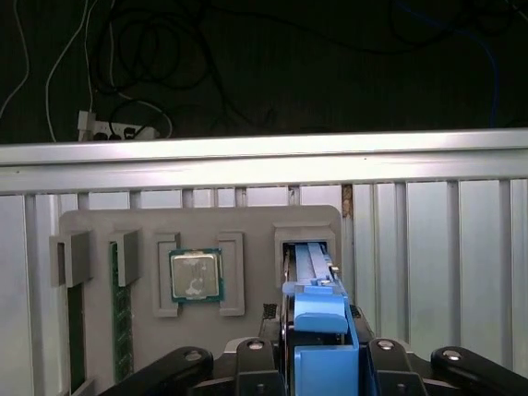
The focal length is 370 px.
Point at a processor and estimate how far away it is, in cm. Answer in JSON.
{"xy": [196, 276], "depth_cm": 25.4}
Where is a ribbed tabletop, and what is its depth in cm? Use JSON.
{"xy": [459, 258], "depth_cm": 27.6}
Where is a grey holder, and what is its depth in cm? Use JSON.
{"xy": [137, 224], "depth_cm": 26.5}
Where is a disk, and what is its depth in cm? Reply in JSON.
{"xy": [320, 318], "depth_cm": 12.4}
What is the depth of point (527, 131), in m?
0.272
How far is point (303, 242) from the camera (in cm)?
23.2
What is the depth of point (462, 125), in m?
1.111
